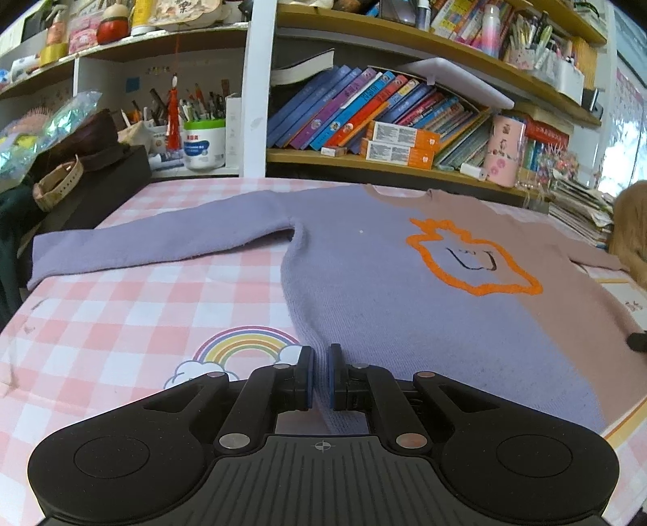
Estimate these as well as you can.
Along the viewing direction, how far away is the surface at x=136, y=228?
Its depth is about 28.5 cm.

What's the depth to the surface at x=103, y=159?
Depth: 34.6 cm.

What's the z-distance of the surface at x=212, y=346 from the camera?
Approximately 17.3 cm.

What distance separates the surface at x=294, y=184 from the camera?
47.7 cm.

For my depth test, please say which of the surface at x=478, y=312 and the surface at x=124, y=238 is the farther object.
The surface at x=124, y=238 is further away.

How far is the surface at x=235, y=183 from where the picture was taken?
Depth: 46.6 cm.

